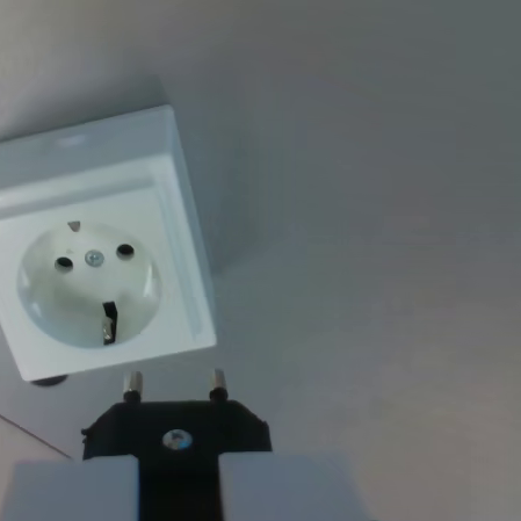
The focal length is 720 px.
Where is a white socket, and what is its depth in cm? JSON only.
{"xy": [78, 215], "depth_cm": 18.9}
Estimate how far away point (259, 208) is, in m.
0.239
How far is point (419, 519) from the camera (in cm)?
30.4
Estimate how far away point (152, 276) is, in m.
0.204
